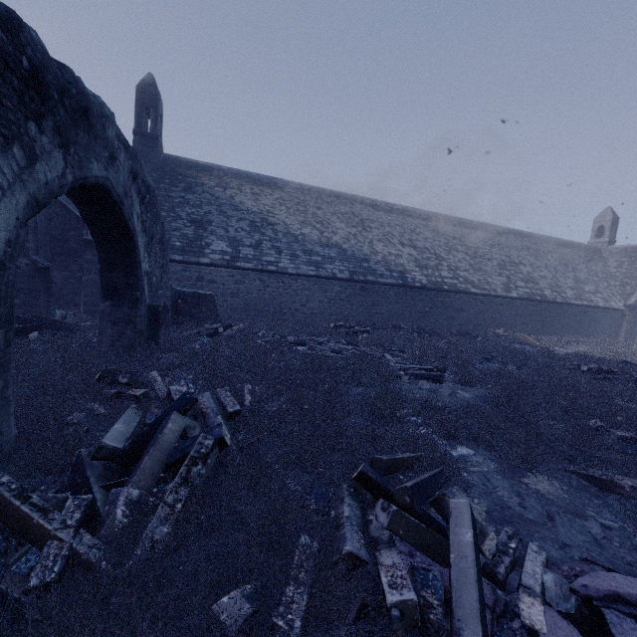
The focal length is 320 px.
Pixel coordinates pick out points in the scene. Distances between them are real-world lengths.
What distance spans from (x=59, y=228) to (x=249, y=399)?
497 inches

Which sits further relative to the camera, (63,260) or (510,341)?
(510,341)

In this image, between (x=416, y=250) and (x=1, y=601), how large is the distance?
71.0ft

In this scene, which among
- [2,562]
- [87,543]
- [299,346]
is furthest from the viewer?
[299,346]

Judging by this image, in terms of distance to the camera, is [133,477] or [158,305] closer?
[133,477]

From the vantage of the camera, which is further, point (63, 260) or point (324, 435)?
point (63, 260)

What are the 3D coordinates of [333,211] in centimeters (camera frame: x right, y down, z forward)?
(101, -701, 2088)

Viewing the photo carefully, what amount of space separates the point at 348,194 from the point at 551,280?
16785 mm

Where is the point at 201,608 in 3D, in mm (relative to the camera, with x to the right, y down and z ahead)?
(-731, 1814, 1991)

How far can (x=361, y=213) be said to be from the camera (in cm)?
2202

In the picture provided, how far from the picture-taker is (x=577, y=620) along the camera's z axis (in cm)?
239

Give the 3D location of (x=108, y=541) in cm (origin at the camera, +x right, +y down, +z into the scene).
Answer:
(-151, 162, 230)

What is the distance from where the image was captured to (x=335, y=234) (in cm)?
1903

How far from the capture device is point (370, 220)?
71.3ft

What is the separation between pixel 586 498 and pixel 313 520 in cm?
377

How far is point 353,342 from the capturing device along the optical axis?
1274cm

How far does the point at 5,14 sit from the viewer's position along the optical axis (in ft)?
9.21

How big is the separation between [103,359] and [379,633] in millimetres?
7029

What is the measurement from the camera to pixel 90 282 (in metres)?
12.8

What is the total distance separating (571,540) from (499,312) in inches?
792

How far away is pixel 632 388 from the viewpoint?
8789 mm

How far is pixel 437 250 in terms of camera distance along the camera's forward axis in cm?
2192

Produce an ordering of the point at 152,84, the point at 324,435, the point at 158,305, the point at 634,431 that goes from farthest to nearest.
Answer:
the point at 152,84, the point at 158,305, the point at 634,431, the point at 324,435
